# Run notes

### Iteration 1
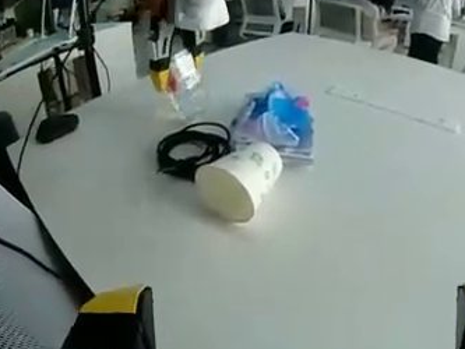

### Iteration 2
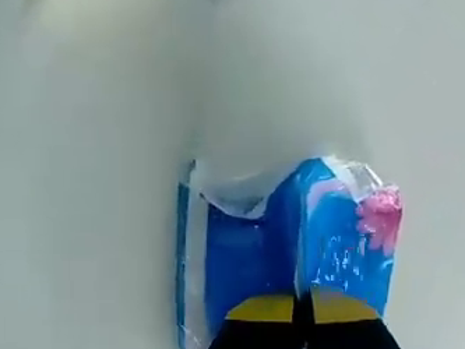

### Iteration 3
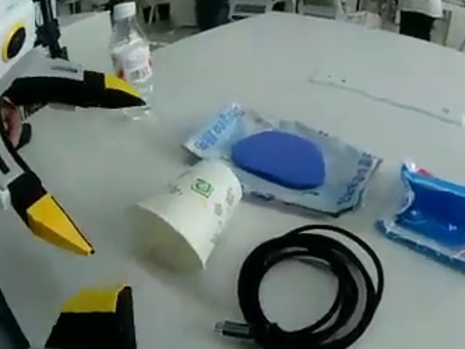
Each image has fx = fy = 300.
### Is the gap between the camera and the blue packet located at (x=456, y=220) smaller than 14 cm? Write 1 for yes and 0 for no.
0

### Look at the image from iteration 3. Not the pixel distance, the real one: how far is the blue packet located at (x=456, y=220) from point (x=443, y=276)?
Around 5.8 cm, point to point.

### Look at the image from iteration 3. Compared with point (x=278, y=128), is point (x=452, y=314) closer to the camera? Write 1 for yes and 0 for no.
1

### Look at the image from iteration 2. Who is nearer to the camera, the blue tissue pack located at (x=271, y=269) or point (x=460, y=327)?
Looks like the blue tissue pack located at (x=271, y=269).

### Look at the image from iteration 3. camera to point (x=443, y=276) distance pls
I'd say 19.4 cm.

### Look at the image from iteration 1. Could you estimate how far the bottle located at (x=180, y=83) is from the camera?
Depth: 44.5 cm.

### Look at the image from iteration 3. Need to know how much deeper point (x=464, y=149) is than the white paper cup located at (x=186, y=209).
Roughly 10.7 cm farther from the camera.

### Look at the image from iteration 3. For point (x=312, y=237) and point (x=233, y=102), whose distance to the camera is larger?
I'd go with point (x=233, y=102).

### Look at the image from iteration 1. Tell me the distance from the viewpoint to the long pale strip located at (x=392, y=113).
Somewhere near 51.5 cm.

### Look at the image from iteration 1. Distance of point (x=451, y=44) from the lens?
About 212.8 cm from the camera.

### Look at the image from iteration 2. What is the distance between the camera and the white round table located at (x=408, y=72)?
It's roughly 16.4 cm from the lens.

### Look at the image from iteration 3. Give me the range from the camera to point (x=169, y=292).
It's 22.3 cm away.

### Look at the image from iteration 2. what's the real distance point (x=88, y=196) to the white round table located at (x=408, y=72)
roughly 21.4 cm

